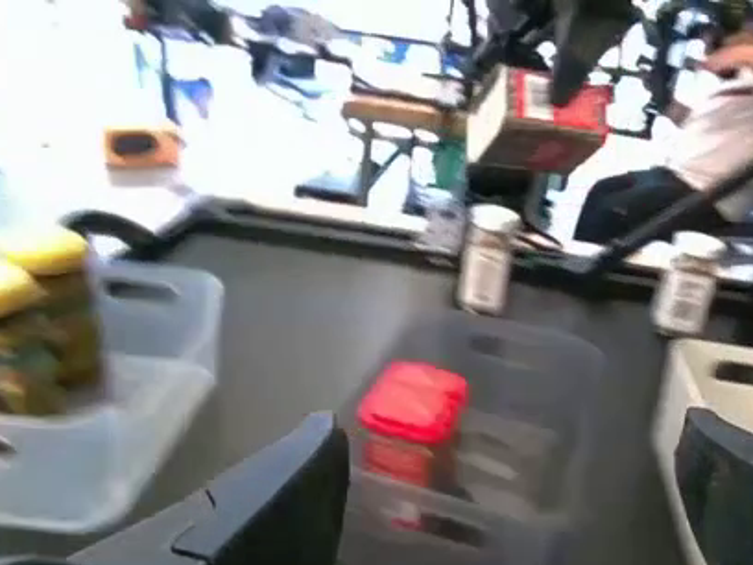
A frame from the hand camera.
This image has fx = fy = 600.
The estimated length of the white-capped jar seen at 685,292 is 11 centimetres.
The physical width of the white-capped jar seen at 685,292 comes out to 5 centimetres.
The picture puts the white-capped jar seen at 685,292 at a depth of 63 centimetres.
